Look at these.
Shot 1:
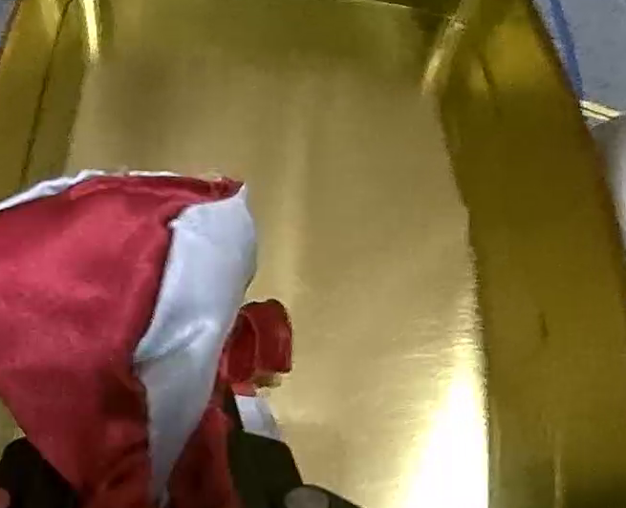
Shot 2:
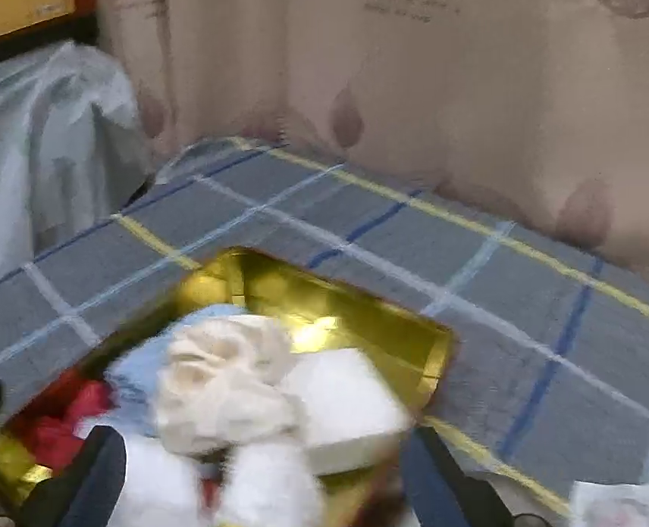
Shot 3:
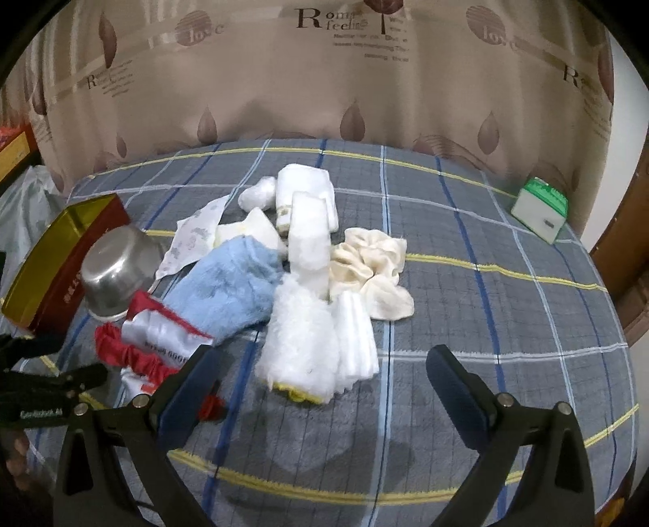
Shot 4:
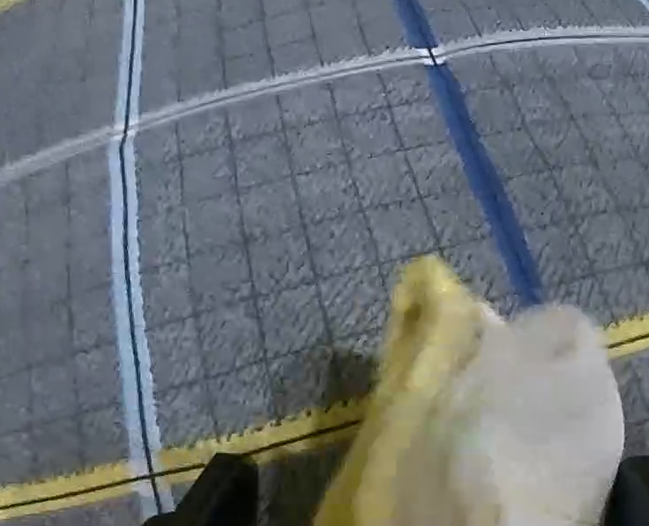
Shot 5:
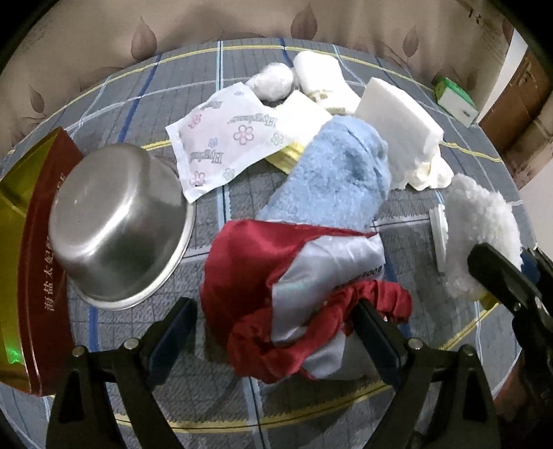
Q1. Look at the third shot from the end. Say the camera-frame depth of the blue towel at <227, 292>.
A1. 0.179 m.

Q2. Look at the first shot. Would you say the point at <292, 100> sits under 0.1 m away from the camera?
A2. Nope.

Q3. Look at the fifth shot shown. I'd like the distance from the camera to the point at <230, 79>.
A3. 0.205 m.

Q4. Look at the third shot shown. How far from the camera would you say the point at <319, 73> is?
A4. 0.316 m.

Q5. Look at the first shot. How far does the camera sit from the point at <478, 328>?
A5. 0.189 m.

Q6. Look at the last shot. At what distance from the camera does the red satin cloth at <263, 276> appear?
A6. 0.086 m.

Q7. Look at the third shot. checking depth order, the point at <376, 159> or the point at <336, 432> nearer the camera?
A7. The point at <336, 432>.

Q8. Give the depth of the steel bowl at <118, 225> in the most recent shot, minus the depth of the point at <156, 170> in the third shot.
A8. -0.303 m.

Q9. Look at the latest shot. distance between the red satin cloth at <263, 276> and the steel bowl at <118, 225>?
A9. 0.080 m.

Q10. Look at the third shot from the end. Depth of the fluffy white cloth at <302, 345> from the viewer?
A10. 0.123 m.

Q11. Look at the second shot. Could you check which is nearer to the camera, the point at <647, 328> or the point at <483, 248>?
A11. The point at <647, 328>.

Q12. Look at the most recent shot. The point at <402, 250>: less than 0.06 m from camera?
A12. Nope.

